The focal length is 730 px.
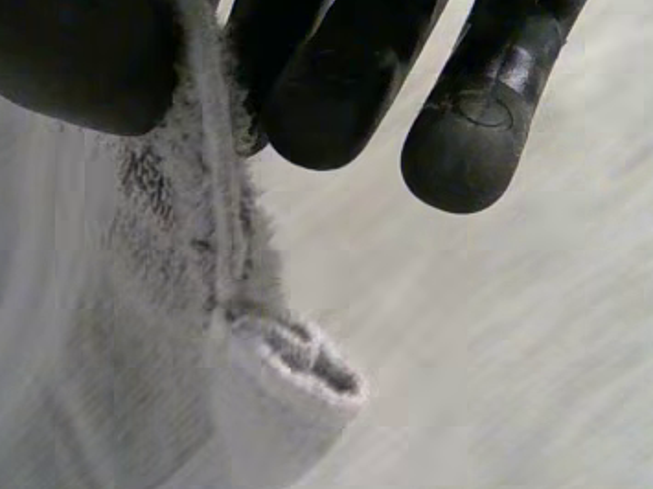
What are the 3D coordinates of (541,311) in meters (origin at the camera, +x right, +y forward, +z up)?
(0.136, 0.491, -0.043)

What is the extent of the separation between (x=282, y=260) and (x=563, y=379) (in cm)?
19.4

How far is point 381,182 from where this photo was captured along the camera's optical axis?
496mm

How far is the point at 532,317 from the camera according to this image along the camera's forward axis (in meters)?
0.491

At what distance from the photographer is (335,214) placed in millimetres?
492

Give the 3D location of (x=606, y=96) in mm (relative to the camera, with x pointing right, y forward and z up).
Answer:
(185, 509, 100)

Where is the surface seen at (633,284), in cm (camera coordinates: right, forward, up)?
(19.5, 49.6, -2.5)

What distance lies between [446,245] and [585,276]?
0.297 feet

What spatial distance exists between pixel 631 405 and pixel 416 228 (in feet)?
0.564

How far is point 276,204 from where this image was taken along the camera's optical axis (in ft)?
1.616

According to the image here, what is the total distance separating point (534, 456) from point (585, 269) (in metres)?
0.124

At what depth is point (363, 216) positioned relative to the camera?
0.493 m

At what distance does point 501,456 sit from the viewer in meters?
0.479

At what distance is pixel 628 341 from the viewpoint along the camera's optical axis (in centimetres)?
49.2

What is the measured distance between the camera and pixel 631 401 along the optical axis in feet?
1.600

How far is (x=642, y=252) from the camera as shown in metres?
0.499
